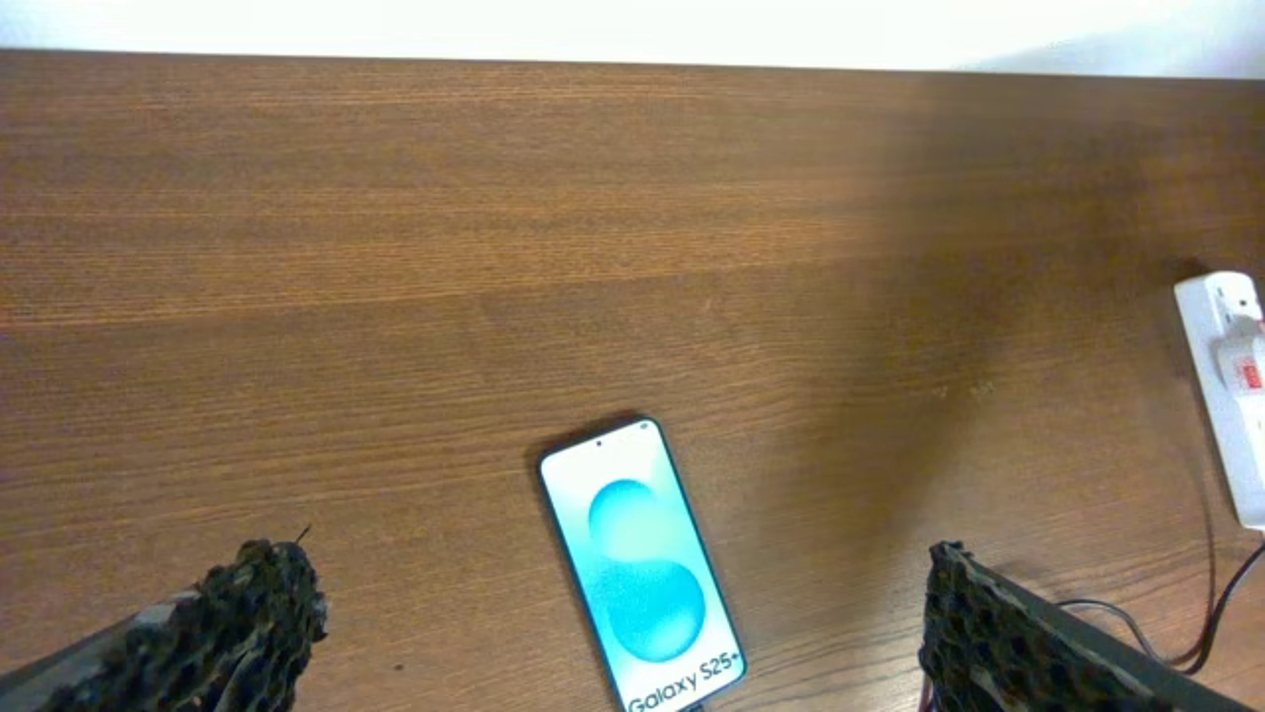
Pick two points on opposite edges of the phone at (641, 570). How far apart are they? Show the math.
True size ≈ 7.2 cm
Opposite edges: (582, 592), (703, 549)
Size in pixels = √((703 − 582)² + (592 − 549)²) = 128 px
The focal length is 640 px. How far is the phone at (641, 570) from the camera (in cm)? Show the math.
Distance from the camera = focal length × true size ÷ size in pixels = 640 × 7.2 ÷ 128 = 36.0 cm
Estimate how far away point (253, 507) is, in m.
0.317
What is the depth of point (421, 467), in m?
0.344
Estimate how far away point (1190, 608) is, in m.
0.479
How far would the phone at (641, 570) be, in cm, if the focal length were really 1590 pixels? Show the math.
Distance from the camera = focal length × true size ÷ size in pixels = 1590 × 7.2 ÷ 128 = 89.4 cm
